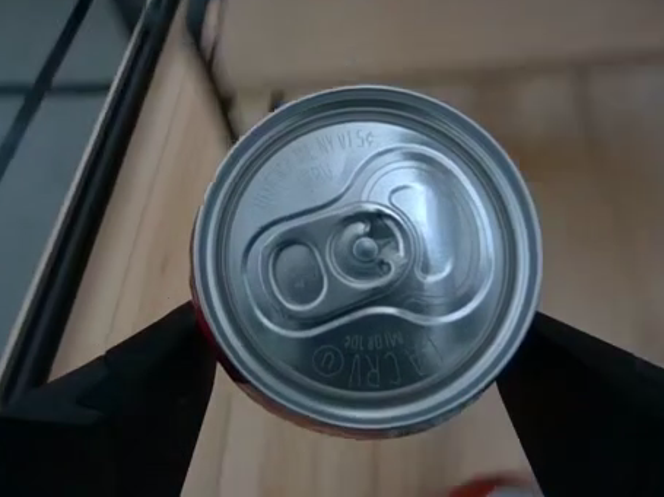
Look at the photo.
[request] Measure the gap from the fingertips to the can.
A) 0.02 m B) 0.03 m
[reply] B) 0.03 m
